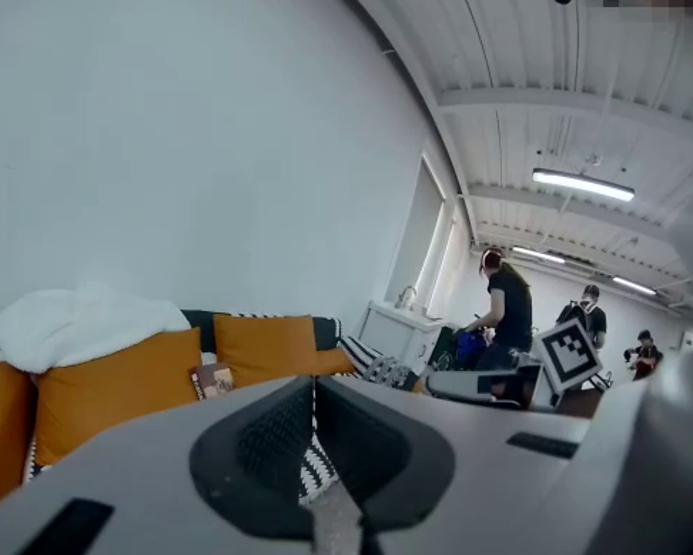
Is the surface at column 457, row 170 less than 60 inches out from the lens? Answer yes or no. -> no
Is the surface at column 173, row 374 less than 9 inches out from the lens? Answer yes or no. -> no
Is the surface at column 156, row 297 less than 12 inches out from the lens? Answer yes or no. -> no
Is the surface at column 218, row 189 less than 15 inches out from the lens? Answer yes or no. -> no
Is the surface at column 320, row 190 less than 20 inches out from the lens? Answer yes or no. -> no
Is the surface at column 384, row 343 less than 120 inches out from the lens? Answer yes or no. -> yes
